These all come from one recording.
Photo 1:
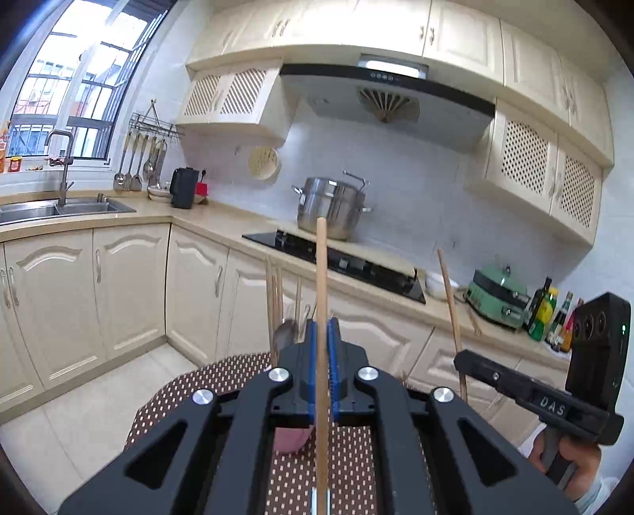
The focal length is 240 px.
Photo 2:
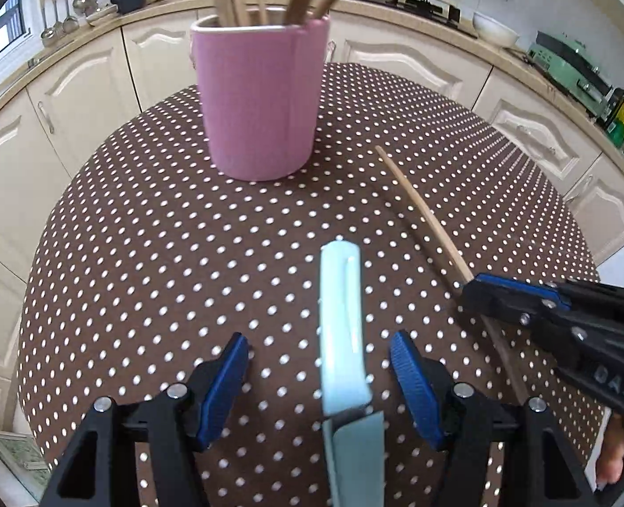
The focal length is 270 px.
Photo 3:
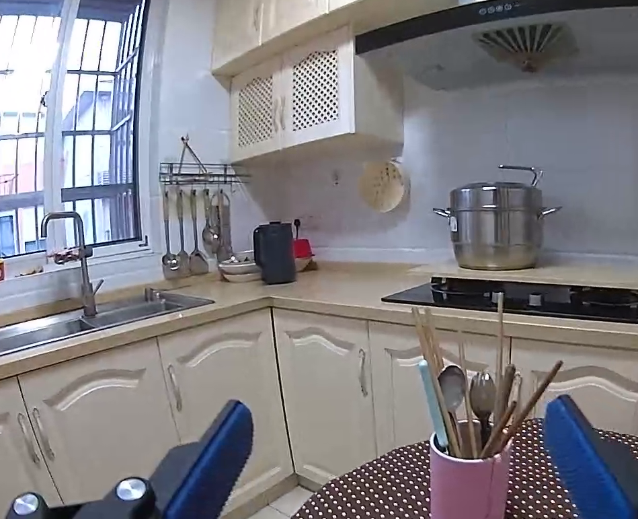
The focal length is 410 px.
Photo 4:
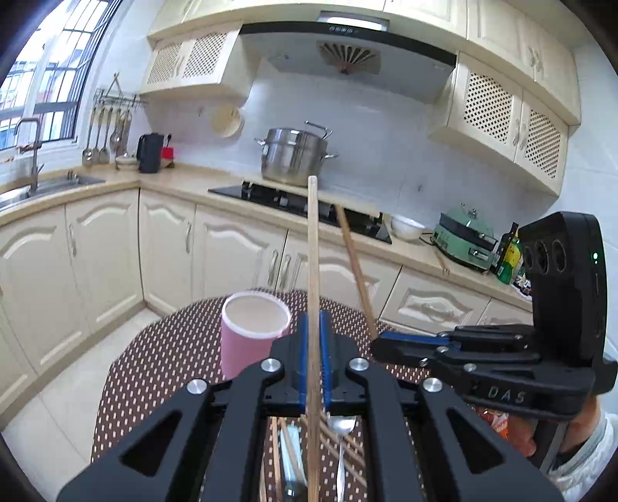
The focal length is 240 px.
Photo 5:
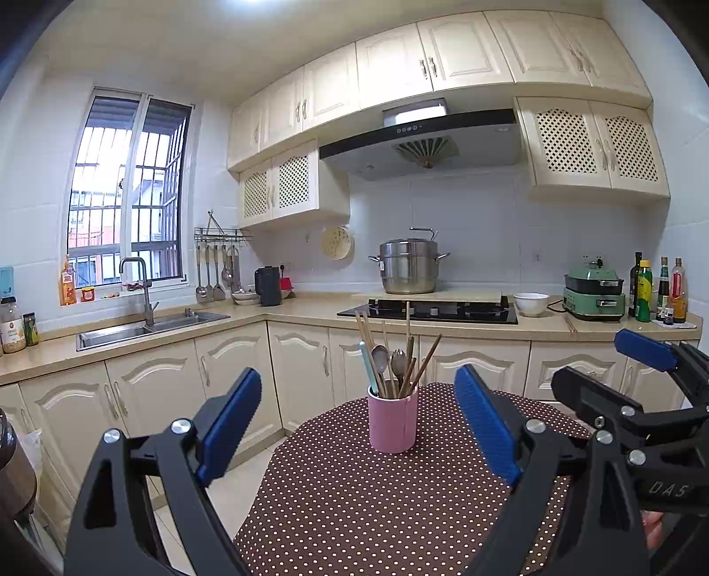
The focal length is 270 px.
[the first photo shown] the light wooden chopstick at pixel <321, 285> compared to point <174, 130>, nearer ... the light wooden chopstick at pixel <321, 285>
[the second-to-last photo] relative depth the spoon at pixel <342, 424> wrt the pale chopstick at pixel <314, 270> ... 8.9 cm
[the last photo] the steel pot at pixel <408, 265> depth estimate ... 116.6 cm
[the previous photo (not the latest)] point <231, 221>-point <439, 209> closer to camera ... point <231, 221>
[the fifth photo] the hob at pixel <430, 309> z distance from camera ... 103.0 cm
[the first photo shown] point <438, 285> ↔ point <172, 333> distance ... 135.7 cm
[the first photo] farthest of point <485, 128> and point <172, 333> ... point <172, 333>
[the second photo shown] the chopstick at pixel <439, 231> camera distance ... 15.1 cm
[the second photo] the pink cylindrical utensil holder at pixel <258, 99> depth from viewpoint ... 13.0 cm
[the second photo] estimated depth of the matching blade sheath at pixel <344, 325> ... 13.5 cm
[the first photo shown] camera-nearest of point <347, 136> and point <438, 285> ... point <438, 285>
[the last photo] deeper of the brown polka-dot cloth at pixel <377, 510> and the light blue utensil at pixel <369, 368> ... the light blue utensil
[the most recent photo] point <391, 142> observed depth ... 101.7 cm
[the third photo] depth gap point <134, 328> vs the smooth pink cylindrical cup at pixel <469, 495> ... 70.9 cm
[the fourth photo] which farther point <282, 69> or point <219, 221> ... point <282, 69>
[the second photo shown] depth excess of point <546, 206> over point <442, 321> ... 7.7 cm
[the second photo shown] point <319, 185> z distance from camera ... 19.0 cm
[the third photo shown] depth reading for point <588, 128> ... 109.6 cm
